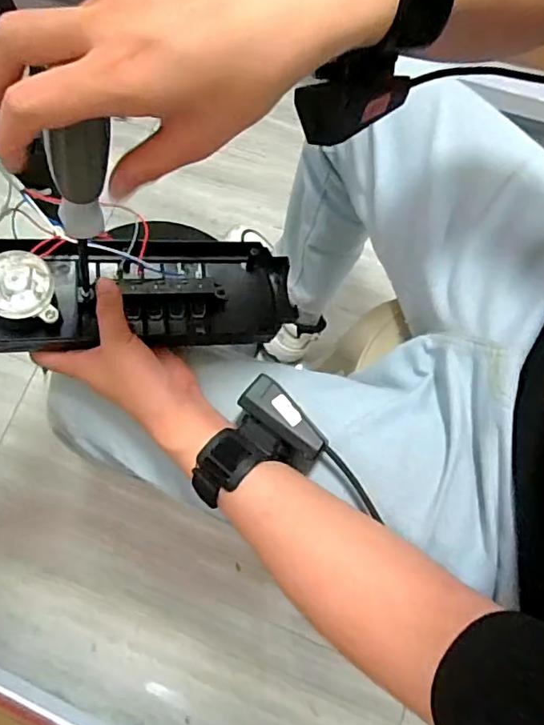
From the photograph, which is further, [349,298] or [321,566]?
[349,298]

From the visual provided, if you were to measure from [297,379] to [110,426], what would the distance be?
0.162 m

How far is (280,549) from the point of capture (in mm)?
349

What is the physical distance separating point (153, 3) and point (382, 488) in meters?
0.330

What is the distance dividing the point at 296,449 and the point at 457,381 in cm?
15.3

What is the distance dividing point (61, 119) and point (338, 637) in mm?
308

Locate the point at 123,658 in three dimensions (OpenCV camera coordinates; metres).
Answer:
(-0.252, 0.498, 0.929)

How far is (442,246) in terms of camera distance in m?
0.513

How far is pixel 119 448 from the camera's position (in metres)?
0.453

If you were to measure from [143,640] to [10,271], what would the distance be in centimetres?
76.8

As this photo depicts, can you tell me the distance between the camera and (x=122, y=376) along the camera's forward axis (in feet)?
1.274

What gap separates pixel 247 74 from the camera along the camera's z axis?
8.88 inches

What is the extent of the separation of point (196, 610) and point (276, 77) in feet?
2.975

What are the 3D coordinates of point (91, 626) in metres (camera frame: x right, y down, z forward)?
(-0.316, 0.458, 0.954)

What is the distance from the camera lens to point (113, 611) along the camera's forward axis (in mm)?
964

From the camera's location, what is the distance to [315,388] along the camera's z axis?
0.469 metres

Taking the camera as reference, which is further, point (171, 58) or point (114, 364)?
point (114, 364)

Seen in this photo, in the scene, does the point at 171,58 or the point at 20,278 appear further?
the point at 20,278

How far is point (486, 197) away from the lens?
0.503 m

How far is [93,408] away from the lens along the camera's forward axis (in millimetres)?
453

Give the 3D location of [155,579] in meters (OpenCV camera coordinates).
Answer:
(-0.204, 0.377, 0.957)

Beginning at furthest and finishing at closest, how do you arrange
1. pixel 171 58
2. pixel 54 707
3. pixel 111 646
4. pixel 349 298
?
pixel 349 298
pixel 111 646
pixel 54 707
pixel 171 58

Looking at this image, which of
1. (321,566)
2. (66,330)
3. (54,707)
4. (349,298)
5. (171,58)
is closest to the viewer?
(171,58)
